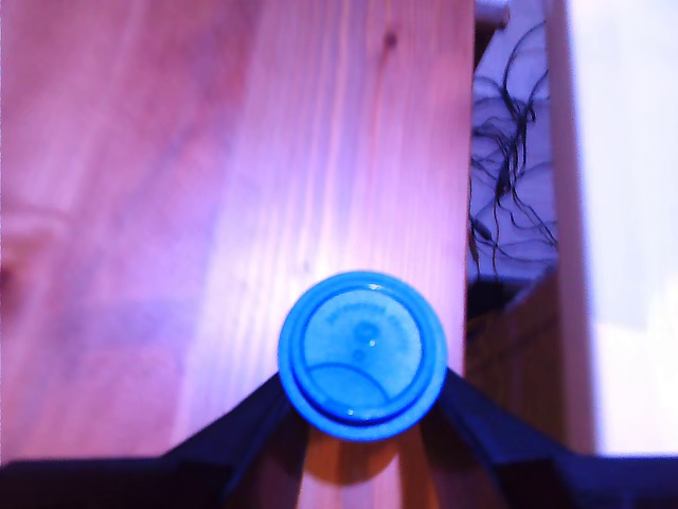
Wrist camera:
Prompt: what is the distance from camera to the point at [493, 193] minus the distance to the table at [159, 212]
Give it in m.
Response: Estimated 0.796 m.

Prompt: what is the distance from camera to the point at [96, 72] minus the distance to the point at [461, 455]
Give it in m.
Response: Estimated 0.085 m.

Prompt: what is the distance from camera to the point at [613, 379] minus the distance to the coffee capsule at [363, 354]
Give it in m.
Response: Estimated 0.049 m.

